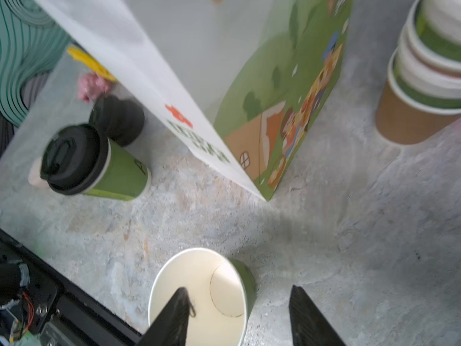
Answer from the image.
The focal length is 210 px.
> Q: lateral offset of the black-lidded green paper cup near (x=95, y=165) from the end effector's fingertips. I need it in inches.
6.5 inches left
